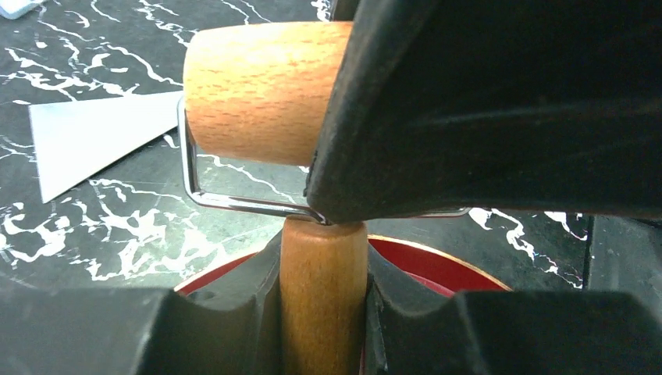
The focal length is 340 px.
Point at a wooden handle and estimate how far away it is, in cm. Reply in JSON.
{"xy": [261, 68], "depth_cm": 6.1}
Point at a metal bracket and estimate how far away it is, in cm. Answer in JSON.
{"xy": [210, 199], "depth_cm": 8.3}
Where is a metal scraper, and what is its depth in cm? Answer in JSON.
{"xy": [127, 120], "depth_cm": 24.2}
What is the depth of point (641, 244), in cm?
25.0
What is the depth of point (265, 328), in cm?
8.0
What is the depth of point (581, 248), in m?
0.24
